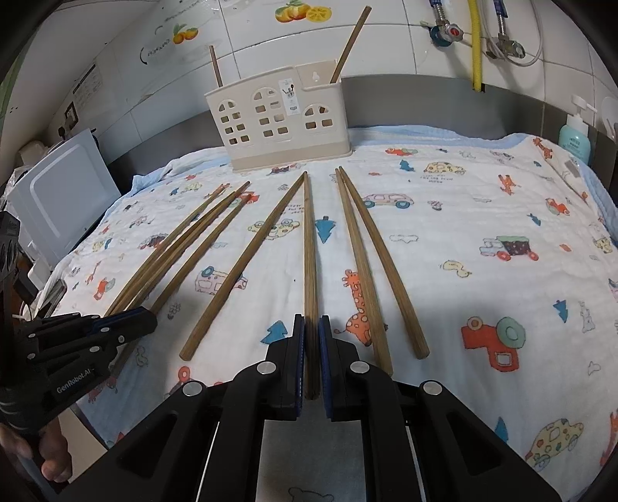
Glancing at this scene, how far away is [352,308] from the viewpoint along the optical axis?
13.8 cm

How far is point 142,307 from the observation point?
6.11 inches

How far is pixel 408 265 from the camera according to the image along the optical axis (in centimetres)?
15.0

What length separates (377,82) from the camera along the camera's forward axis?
0.31 metres

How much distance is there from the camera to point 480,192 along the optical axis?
0.19 meters

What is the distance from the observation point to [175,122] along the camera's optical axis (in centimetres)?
42.2

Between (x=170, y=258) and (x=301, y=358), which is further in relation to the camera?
(x=170, y=258)

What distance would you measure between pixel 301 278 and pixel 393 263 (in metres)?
0.06

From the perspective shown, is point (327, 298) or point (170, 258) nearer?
point (327, 298)

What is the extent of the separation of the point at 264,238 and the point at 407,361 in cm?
15.0

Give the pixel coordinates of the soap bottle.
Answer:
(575, 135)

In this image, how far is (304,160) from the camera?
31.8 centimetres

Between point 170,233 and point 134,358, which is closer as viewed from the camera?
point 134,358

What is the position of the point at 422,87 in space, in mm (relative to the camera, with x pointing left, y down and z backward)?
(-201, -309, -297)

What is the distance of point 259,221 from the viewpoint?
0.747ft

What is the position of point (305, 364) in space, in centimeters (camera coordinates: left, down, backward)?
(0.1, 5.3, -11.6)

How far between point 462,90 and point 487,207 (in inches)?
11.71

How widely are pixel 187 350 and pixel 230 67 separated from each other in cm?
48.9
